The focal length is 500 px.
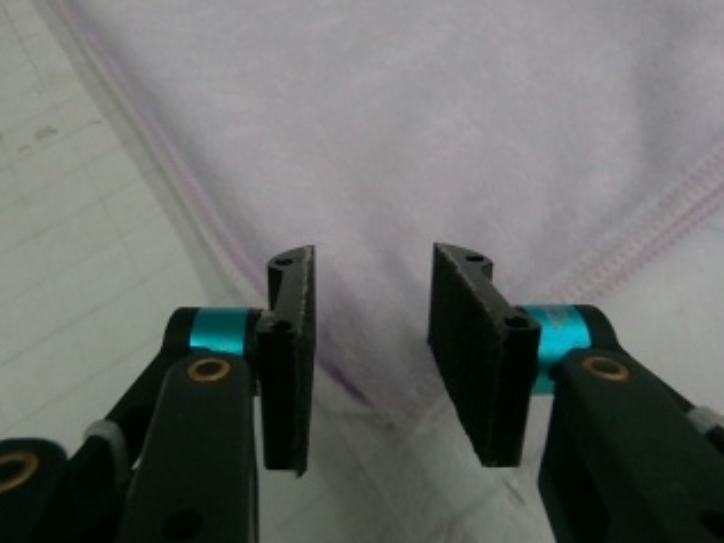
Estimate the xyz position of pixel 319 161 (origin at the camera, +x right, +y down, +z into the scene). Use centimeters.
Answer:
(-1.4, -3.5, 15.6)

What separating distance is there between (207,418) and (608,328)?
6.3 cm

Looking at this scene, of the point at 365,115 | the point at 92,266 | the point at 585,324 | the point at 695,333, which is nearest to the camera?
the point at 585,324

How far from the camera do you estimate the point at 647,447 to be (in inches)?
2.25

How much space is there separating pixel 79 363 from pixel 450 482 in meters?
0.098

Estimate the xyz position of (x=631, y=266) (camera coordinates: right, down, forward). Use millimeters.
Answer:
(68, -1, 131)

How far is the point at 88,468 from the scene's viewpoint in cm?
5.8

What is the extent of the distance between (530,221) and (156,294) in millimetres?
105

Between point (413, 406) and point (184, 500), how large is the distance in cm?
7.5

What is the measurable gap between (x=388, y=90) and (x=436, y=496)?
0.127m

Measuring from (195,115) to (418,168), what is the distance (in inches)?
3.24

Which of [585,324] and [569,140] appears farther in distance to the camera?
[569,140]

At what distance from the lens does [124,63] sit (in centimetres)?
19.3

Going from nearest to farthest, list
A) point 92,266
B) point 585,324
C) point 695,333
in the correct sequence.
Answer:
point 585,324 < point 695,333 < point 92,266

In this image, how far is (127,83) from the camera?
0.186 m

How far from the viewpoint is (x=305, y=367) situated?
7.9cm

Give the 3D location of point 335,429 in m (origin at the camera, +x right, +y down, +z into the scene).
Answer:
(-0.006, 0.036, 0.114)

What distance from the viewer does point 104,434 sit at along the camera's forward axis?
0.209 feet

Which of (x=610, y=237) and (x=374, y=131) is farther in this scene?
(x=374, y=131)

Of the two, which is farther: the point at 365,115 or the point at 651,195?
the point at 365,115

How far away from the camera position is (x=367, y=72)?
0.176 m

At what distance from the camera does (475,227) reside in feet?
0.459

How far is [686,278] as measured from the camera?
12.9cm
